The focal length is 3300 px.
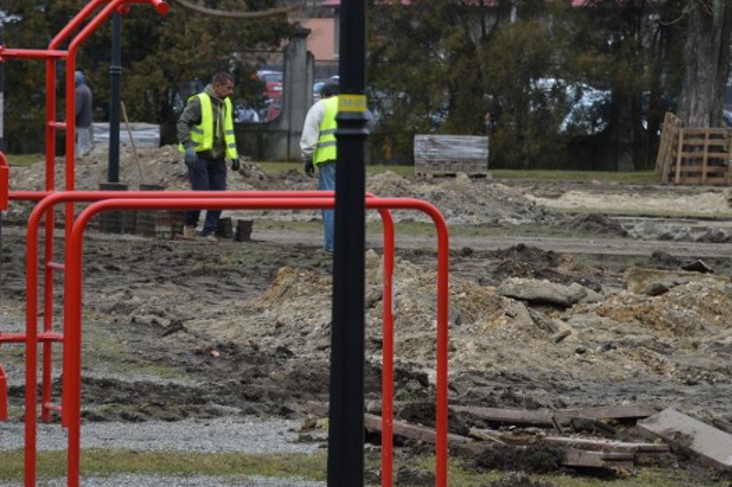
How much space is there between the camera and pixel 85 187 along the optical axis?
200 feet

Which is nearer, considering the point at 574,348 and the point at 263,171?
the point at 574,348

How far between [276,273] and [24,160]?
4027cm

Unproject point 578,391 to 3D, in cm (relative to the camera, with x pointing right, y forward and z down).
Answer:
(145, 2257, 101)

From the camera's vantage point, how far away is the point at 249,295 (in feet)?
106

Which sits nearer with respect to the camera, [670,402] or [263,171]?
[670,402]

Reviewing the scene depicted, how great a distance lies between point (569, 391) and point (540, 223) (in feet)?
103

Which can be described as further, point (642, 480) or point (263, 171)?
point (263, 171)

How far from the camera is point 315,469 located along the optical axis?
16376mm

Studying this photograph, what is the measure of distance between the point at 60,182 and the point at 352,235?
165 ft

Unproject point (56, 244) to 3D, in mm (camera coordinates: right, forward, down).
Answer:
(-3710, 39627, 8)

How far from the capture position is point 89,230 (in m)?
46.1

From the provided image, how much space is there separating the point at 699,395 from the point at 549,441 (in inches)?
210

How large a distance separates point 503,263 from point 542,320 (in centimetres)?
900

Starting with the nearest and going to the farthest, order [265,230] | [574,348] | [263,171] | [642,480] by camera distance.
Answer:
[642,480] < [574,348] < [265,230] < [263,171]

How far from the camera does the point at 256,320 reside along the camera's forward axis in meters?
28.0

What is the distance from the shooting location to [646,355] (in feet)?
83.3

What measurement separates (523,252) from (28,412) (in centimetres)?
2500

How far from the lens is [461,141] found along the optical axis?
246 feet

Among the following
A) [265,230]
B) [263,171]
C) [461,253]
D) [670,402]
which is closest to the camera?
[670,402]

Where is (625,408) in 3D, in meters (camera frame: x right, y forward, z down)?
(1.51, 19.15, 0.96)

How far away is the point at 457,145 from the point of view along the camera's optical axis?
7513cm

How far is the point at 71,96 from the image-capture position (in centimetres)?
2066
